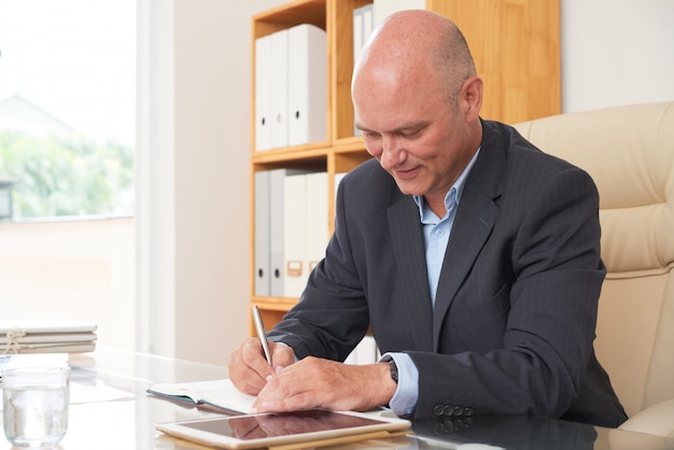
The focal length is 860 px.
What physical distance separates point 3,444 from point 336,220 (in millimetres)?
922

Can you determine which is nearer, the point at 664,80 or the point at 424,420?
the point at 424,420

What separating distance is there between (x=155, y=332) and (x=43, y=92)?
5.02 feet

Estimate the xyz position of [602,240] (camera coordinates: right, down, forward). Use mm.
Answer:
(533, 31, 1723)

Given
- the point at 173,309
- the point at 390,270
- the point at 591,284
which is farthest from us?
the point at 173,309

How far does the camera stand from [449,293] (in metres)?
1.44

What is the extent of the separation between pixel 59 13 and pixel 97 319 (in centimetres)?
159

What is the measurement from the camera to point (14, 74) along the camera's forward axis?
4070mm

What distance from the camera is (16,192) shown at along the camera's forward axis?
4.58 m

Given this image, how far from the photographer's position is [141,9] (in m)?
3.39

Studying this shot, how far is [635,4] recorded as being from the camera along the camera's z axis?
7.94 ft

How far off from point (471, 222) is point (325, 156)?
1.59m

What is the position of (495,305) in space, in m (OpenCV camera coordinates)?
(0.26, 0.13, 1.42)

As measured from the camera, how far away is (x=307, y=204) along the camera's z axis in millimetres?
2881

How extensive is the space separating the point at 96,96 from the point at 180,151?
108 cm

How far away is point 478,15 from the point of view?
243cm

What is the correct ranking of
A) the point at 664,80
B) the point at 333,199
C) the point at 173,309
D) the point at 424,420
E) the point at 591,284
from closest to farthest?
the point at 424,420
the point at 591,284
the point at 664,80
the point at 333,199
the point at 173,309

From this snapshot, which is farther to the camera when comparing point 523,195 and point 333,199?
point 333,199

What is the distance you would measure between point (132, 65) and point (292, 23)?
0.70 m

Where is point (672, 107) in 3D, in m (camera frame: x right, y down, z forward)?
(0.64, -0.22, 1.64)

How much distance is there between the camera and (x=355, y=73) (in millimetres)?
1461

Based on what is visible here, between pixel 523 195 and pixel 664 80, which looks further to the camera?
pixel 664 80

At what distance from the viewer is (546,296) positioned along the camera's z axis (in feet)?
4.22
